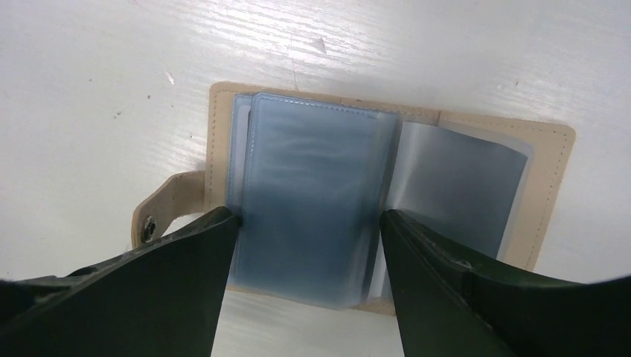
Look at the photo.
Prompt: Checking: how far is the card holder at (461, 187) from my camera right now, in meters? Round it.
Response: 0.14 meters

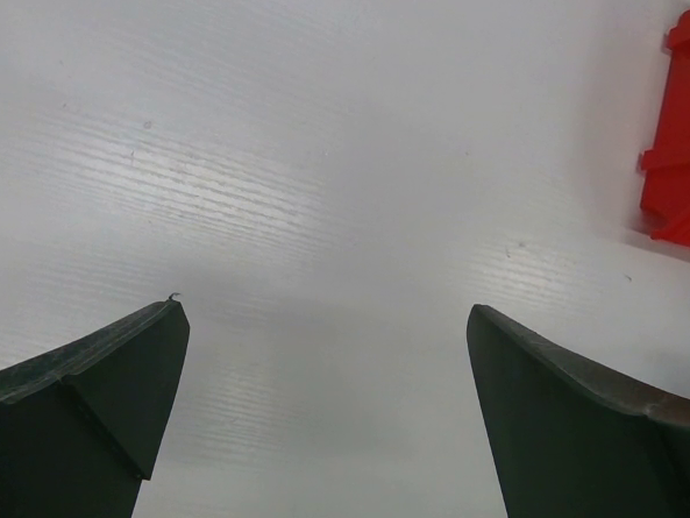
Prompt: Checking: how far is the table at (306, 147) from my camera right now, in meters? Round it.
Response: 0.28 meters

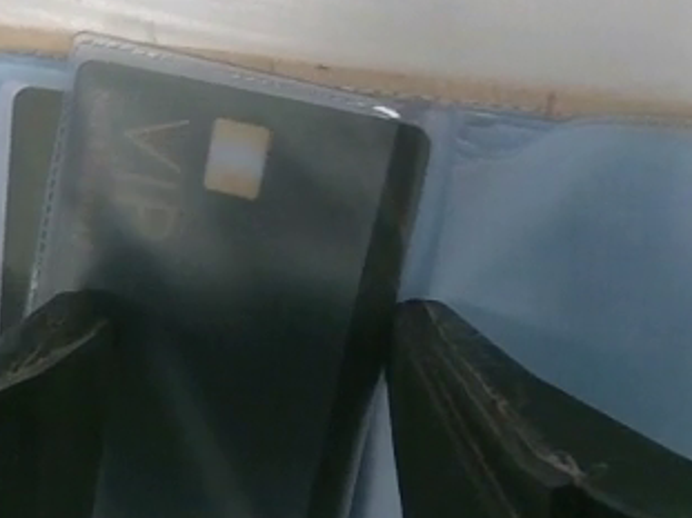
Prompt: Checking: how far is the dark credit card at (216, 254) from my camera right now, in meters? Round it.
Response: 0.15 meters

